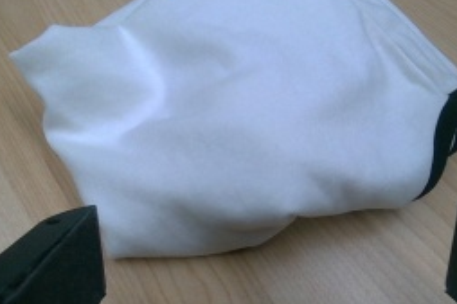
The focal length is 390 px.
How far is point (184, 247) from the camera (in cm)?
13.8
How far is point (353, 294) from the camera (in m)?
0.148
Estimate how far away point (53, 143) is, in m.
0.153
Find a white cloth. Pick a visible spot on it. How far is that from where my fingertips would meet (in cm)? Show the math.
Where the fingertips would meet: pixel (269, 215), depth: about 11.2 cm
White cloth: pixel (245, 98), depth: about 13.4 cm
Forward = object depth - fingertip depth = 13.4 - 11.2 = 2.2 cm
Right of the fingertips: about -0.6 cm
Down from the fingertips: about -3.9 cm
Straight-line distance = sqrt(forward^2 + right^2 + down^2) = sqrt(2.2^2 + (-0.6)^2 + (-3.9)^2) = 4.5 cm
